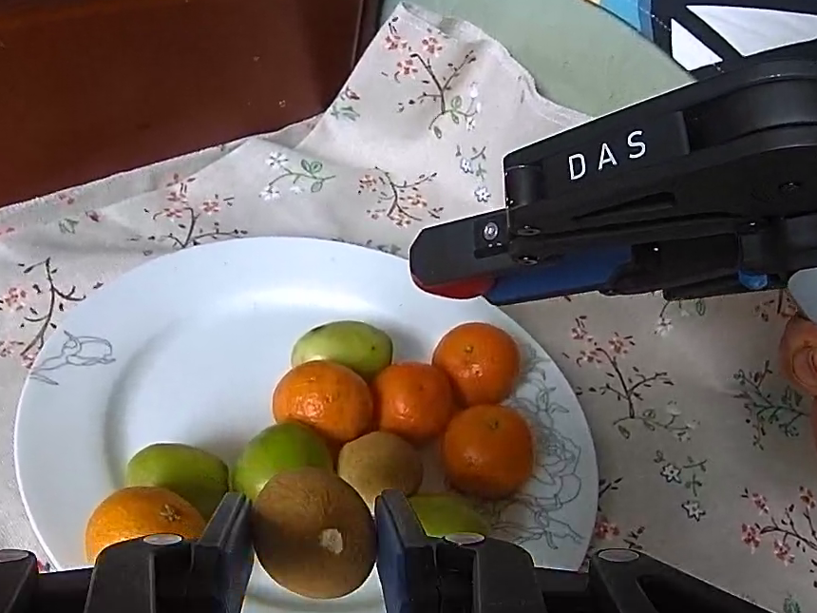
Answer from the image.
Operator: How far is the orange seen at (489, 443) to the white plate seen at (183, 348)? Answer in a sentence.
Robot: The estimated distance from the white plate seen at (183, 348) to the orange seen at (489, 443) is 12.1 centimetres.
Operator: Determine whether the orange seen at (489, 443) is narrower than 1.8 centimetres. (Y/N)
Robot: N
Operator: Please report the distance between the lens and the orange seen at (489, 443). Answer in a sentence.
Robot: Seen from the camera, the orange seen at (489, 443) lies at a depth of 22.6 centimetres.
